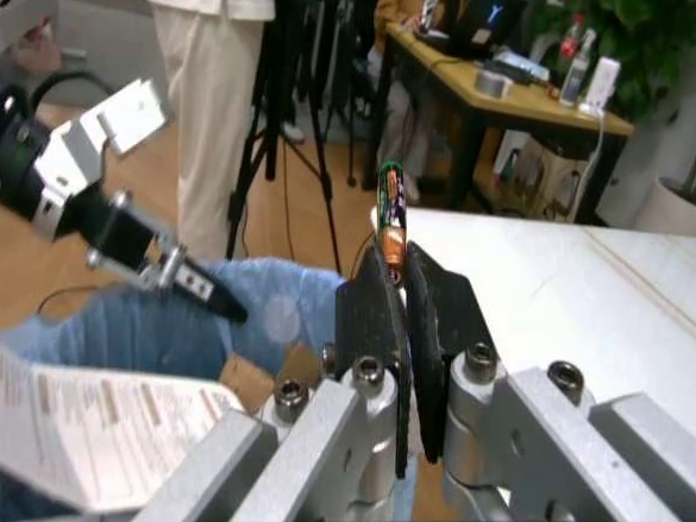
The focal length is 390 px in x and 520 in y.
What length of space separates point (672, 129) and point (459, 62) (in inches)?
63.19

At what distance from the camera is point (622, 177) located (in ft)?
8.558

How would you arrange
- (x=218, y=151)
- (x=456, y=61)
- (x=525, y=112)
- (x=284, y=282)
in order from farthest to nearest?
(x=456, y=61), (x=525, y=112), (x=218, y=151), (x=284, y=282)

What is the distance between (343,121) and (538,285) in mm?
2358

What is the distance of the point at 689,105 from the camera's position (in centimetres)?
224.9

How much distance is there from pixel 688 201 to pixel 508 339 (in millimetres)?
2106

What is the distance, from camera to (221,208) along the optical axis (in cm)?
108.4

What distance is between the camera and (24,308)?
4.182 ft

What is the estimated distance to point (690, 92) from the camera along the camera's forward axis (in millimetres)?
2244

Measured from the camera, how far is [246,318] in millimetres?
328

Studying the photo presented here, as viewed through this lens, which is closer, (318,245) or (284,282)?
(284,282)

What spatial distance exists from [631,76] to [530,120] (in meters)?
1.267

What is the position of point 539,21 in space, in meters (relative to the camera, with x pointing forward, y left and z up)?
(2.519, -1.258, 1.177)

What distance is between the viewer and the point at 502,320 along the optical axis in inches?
16.26

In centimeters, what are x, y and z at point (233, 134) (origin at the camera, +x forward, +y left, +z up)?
(99.1, 29.3, 24.1)

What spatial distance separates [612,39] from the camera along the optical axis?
2.097 m

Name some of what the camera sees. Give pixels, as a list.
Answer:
- small thin scrap (390,215)
